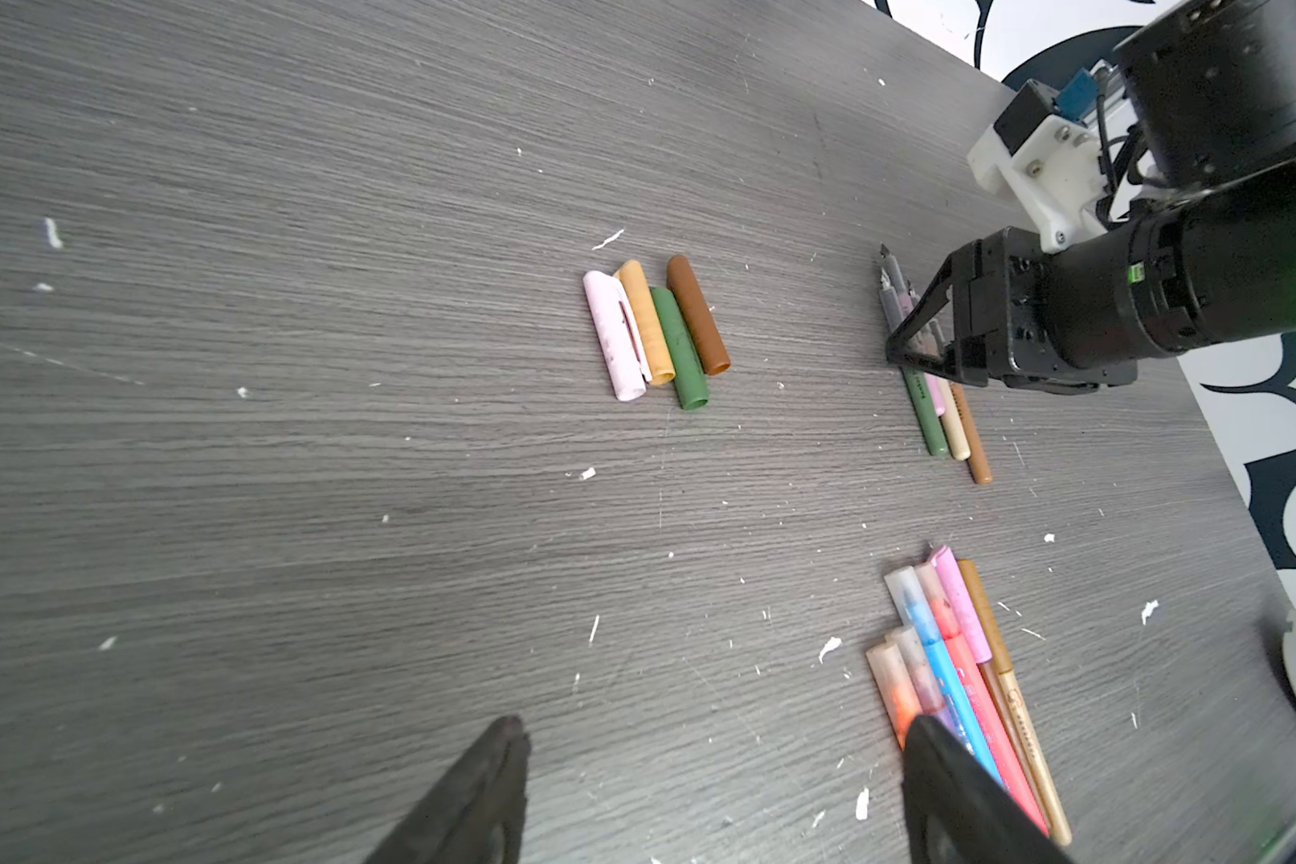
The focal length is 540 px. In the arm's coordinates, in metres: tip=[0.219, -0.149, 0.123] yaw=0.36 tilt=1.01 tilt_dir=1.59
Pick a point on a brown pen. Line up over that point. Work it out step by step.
Brown pen: pixel (1015, 716)
Spot straight below the gripper: (547, 742)
Offset right in the picture ~ 0.239 m
Offset up in the picture ~ 0.007 m
Picture right, in the arm's axes = (cos(yaw), sin(yaw)) = (cos(0.36), sin(0.36)) = (0.936, 0.352)
Picture up, in the arm's axes = (-sin(yaw), cos(yaw)) = (-0.352, 0.936)
Move = offset right * picture right + offset up * picture up = 0.239 * (0.936, 0.352) + 0.007 * (-0.352, 0.936) = (0.221, 0.091) m
New position = tip + move = (0.219, -0.149) + (0.221, 0.091) = (0.440, -0.058) m
Length of the move = sqrt(0.221**2 + 0.091**2) = 0.239 m
Lined up to begin with (within 0.02 m)? 0.239 >= 0.02, so no
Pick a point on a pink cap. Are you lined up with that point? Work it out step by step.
Pink cap: pixel (603, 288)
Spot straight below the gripper: (547, 742)
Offset right in the picture ~ -0.001 m
Offset up in the picture ~ 0.174 m
Picture right, in the arm's axes = (cos(yaw), sin(yaw)) = (cos(0.36), sin(0.36)) = (0.936, 0.352)
Picture up, in the arm's axes = (-sin(yaw), cos(yaw)) = (-0.352, 0.936)
Move = offset right * picture right + offset up * picture up = -0.001 * (0.936, 0.352) + 0.174 * (-0.352, 0.936) = (-0.062, 0.163) m
New position = tip + move = (0.219, -0.149) + (-0.062, 0.163) = (0.157, 0.014) m
Length of the move = sqrt((-0.062)**2 + 0.163**2) = 0.174 m
Lined up (within 0.02 m)? 0.174 >= 0.02, so no
